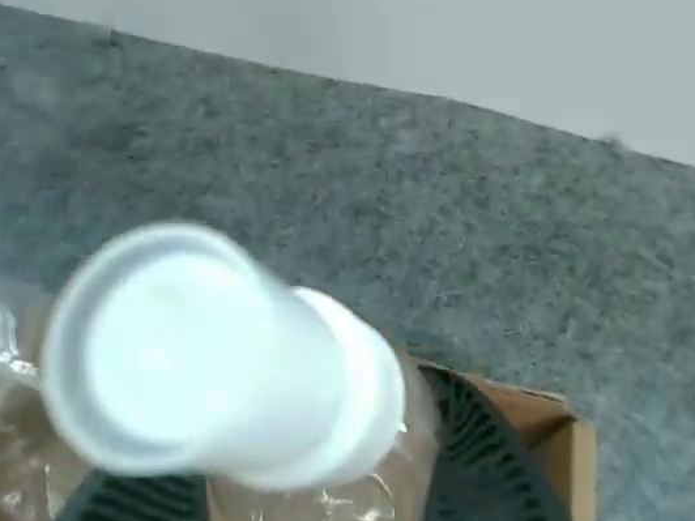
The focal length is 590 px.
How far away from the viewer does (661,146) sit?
252 mm

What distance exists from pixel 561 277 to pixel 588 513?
0.100 metres

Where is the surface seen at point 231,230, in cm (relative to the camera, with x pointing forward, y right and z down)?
(22.7, -4.5, -1.2)

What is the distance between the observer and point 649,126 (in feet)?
0.804

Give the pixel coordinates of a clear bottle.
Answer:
(332,517)

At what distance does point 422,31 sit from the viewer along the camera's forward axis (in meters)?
0.242

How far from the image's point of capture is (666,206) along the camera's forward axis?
241 millimetres

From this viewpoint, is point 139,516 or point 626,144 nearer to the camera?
point 139,516

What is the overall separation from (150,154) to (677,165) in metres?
0.223

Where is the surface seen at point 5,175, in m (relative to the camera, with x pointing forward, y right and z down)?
(0.237, -0.137, -0.034)

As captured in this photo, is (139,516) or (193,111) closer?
(139,516)

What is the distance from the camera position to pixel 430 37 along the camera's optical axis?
242 mm

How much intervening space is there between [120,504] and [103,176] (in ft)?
0.597

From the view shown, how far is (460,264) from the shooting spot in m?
0.222

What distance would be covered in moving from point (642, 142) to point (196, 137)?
0.190 meters

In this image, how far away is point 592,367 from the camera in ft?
0.663

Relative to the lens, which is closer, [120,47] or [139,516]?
[139,516]

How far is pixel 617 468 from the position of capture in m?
0.184
